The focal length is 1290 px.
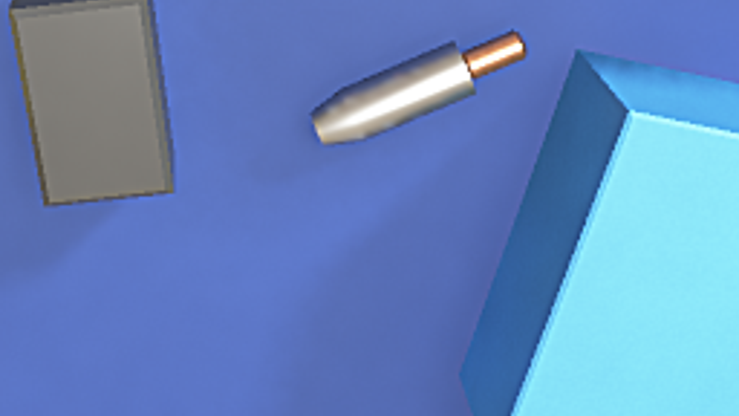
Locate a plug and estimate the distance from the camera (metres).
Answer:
(411,91), 0.233 metres

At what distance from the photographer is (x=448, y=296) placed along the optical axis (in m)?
0.26

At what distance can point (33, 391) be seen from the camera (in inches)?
10.33

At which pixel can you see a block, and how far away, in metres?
(93, 88), 0.216 metres

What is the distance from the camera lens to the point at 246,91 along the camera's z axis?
240 mm

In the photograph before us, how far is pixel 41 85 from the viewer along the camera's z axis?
0.704 ft

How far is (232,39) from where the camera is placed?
0.23 metres
